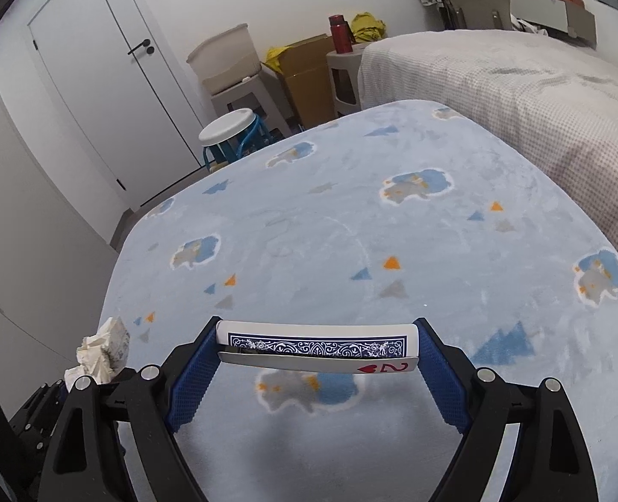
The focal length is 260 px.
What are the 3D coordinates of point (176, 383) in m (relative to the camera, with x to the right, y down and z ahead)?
(-0.041, 0.040, 0.066)

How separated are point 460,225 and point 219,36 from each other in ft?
4.500

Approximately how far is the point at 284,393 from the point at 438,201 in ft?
0.787

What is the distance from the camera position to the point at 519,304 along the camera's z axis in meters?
0.158

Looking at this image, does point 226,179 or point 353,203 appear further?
point 226,179

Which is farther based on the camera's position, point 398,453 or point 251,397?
point 251,397

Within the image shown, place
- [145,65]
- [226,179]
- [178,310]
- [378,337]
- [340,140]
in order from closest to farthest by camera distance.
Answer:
[378,337] → [178,310] → [340,140] → [226,179] → [145,65]

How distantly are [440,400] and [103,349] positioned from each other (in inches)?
7.90

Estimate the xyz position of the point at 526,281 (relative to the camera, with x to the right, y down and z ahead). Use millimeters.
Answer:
(185, 26, 166)

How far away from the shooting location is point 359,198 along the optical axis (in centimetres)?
29.4

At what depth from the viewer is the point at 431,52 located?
1.397ft

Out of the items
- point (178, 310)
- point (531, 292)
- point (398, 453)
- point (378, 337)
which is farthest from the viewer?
point (178, 310)

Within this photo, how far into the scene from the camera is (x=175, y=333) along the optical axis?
10.30 inches

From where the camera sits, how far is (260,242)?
1.002 feet

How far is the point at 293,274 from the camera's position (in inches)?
10.17

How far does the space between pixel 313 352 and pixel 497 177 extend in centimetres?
29.3

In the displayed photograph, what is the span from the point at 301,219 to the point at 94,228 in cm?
179.8

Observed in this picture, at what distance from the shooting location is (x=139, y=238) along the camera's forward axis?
0.442 meters

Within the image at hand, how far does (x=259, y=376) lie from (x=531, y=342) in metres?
0.224

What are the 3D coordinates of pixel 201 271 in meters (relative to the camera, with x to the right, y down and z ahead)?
(-0.135, 0.026, 0.310)

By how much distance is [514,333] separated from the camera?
0.485ft

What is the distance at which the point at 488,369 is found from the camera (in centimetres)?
6.6

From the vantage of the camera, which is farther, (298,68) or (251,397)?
(298,68)
